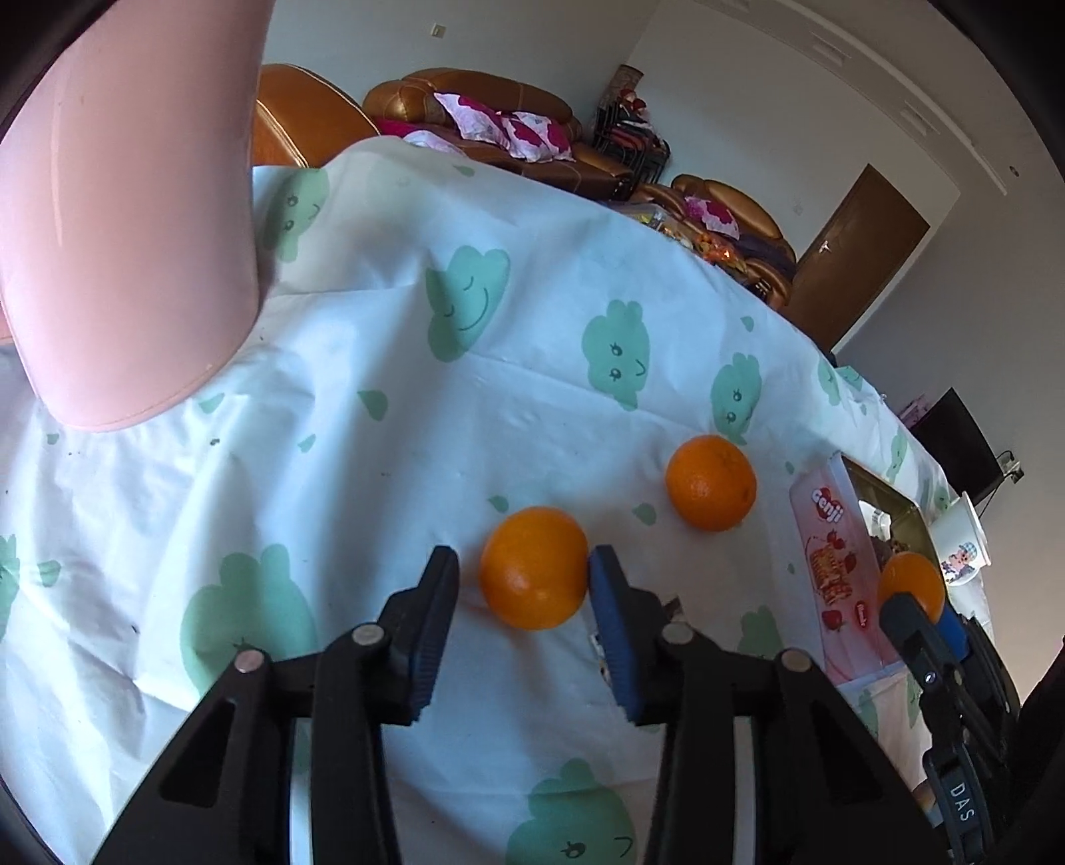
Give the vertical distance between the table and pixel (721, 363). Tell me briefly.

Its height is 0.030 m.

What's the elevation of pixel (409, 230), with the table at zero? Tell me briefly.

It's 0.038 m up.

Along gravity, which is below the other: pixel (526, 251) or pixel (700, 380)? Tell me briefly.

It's pixel (700, 380).

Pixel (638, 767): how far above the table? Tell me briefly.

Its height is 0.000 m.

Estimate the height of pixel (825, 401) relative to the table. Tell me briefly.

Its height is 0.045 m.

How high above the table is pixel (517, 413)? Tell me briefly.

It's 0.000 m up.

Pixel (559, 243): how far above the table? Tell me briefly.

It's 0.050 m up.

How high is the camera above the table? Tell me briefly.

It's 0.128 m up.

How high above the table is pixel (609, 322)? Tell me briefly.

Its height is 0.023 m.

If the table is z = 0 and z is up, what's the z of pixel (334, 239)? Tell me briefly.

Its height is 0.028 m.

